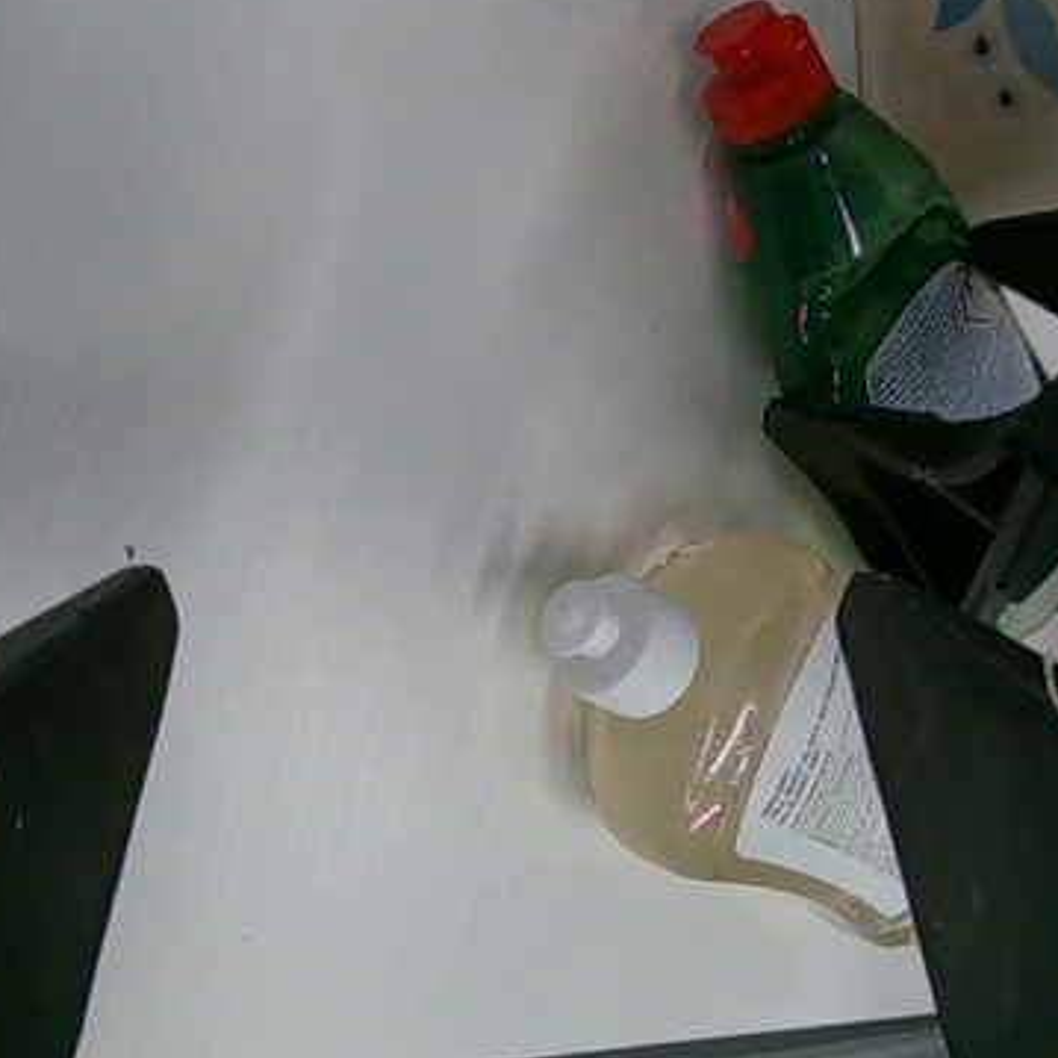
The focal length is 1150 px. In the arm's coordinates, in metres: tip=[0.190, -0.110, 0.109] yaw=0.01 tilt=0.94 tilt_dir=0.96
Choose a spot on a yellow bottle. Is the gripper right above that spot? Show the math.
Yellow bottle: pixel (705, 670)
Where the gripper would land: (194, 493)
Gap right in the picture ≈ 0.117 m
Gap up in the picture ≈ -0.052 m
Picture right, in the arm's axes = (cos(yaw), sin(yaw)) = (cos(0.01), sin(0.01)) = (1.000, 0.010)
Picture up, in the arm's axes = (-sin(yaw), cos(yaw)) = (-0.010, 1.000)
Move = gap right × picture right + gap up × picture up = 0.117 × (1.000, 0.010) + (-0.052) × (-0.010, 1.000) = (0.118, -0.051) m
Goal = tip + move = (0.190, -0.110) + (0.118, -0.051) = (0.308, -0.161) m
Length of the move = √(0.118² + (-0.051)²) = 0.129 m
Lined up (within 0.02 m)? 0.129 ≥ 0.02, so no
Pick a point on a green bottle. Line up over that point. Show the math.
Green bottle: pixel (850, 231)
Where the gripper would land: (194, 493)
Gap right in the picture ≈ 0.160 m
Gap up in the picture ≈ 0.056 m
Picture right, in the arm's axes = (cos(yaw), sin(yaw)) = (cos(0.01), sin(0.01)) = (1.000, 0.010)
Picture up, in the arm's axes = (-sin(yaw), cos(yaw)) = (-0.010, 1.000)
Move = gap right × picture right + gap up × picture up = 0.160 × (1.000, 0.010) + 0.056 × (-0.010, 1.000) = (0.159, 0.058) m
Goal = tip + move = (0.190, -0.110) + (0.159, 0.058) = (0.349, -0.052) m
Length of the move = √(0.159² + 0.058²) = 0.169 m
Already lined up (within 0.02 m)? 0.169 ≥ 0.02, so no
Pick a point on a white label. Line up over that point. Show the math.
White label: pixel (814, 811)
Where the gripper would land: (194, 493)
Gap right in the picture ≈ 0.142 m
Gap up in the picture ≈ -0.091 m
Picture right, in the arm's axes = (cos(yaw), sin(yaw)) = (cos(0.01), sin(0.01)) = (1.000, 0.010)
Picture up, in the arm's axes = (-sin(yaw), cos(yaw)) = (-0.010, 1.000)
Move = gap right × picture right + gap up × picture up = 0.142 × (1.000, 0.010) + (-0.091) × (-0.010, 1.000) = (0.143, -0.090) m
Goal = tip + move = (0.190, -0.110) + (0.143, -0.090) = (0.333, -0.200) m
Length of the move = √(0.143² + (-0.090)²) = 0.169 m
Already lined up (within 0.02 m)? 0.169 ≥ 0.02, so no
